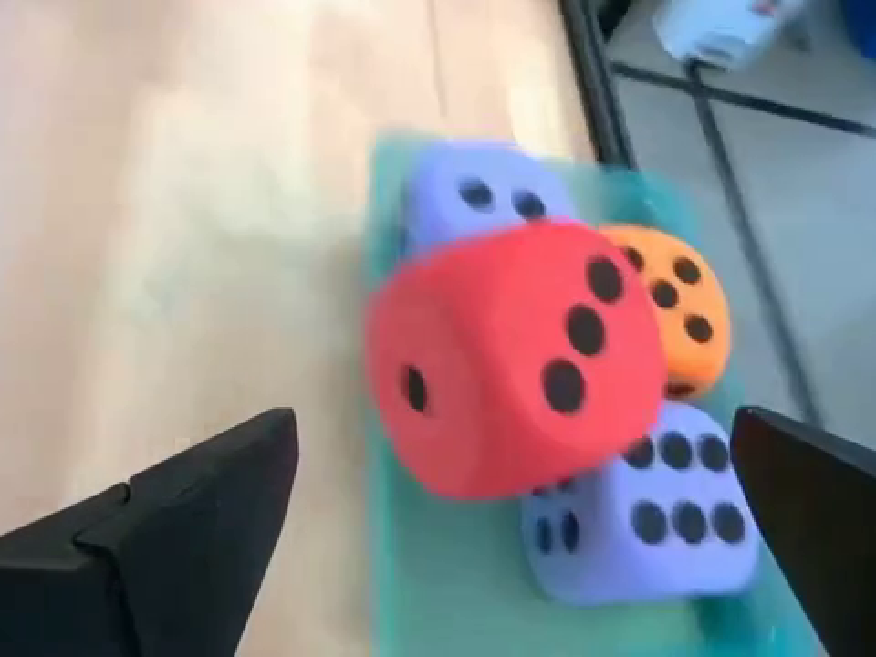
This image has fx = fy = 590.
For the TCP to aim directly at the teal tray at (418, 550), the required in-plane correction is 2.9 centimeters to the left and 13.4 centimeters down.
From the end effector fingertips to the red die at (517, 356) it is 5.8 centimeters.
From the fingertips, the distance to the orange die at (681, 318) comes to 19.6 centimeters.
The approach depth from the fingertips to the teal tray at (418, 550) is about 12.6 centimeters.
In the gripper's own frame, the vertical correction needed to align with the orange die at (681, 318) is 3.5 centimeters down.
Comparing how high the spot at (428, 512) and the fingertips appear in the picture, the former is lower.
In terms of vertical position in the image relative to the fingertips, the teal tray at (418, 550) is further down.
